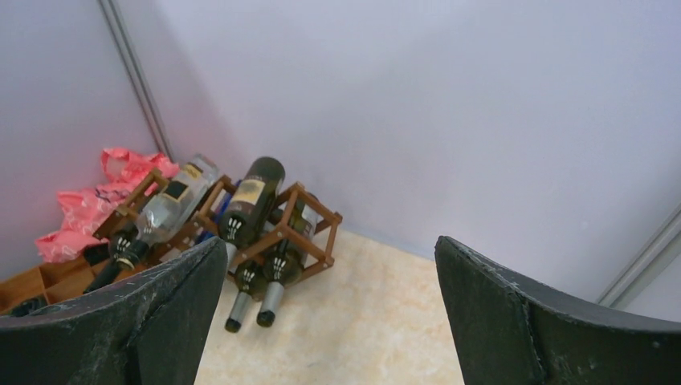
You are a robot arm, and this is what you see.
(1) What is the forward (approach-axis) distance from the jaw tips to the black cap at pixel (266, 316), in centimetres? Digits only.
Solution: 12.6
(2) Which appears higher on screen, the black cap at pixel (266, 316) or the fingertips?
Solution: the fingertips
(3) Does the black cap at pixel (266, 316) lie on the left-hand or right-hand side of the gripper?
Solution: left
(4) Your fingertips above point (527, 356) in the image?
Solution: yes
